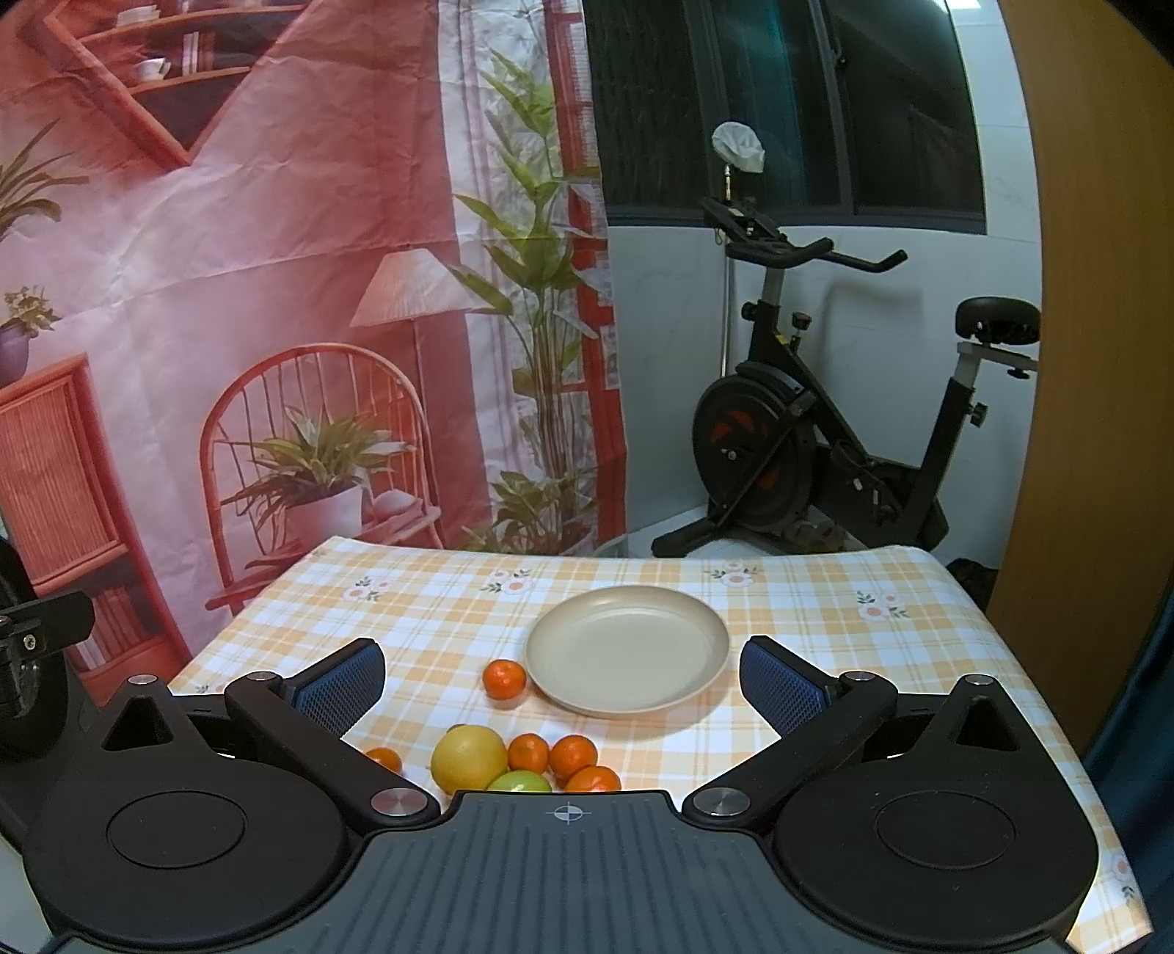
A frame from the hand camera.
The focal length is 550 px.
**Question:** Which would the camera see as farther away: the yellow lemon near (470, 753) or the exercise bike near (776, 452)? Format: JSON
**Answer:** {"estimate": "exercise bike"}

**Question:** Before I pick it up, is the beige plate near (617, 650) wider than 10 centimetres? Format: JSON
**Answer:** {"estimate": true}

**Question:** Looking at this photo, is the green fruit near (519, 780) or the beige plate near (617, 650) farther from where the picture was taken? Format: JSON
**Answer:** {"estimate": "beige plate"}

